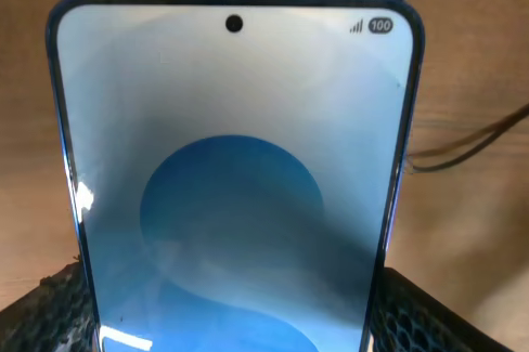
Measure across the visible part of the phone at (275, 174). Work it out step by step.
Real span ≈ 7.7 cm
Opposite edges: (67, 174), (401, 174)
Span in the image = 401 - 67 = 334 px
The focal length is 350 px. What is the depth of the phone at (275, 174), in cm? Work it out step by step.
Depth = focal length × real span / span in the image = 350 × 7.7 / 334 = 8.1 cm
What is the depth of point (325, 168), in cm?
8.0
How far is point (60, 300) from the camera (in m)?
0.07
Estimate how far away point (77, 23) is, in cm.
7.2
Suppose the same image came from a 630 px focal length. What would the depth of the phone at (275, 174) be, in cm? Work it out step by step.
Depth = focal length × real span / span in the image = 630 × 7.7 / 334 = 14.5 cm
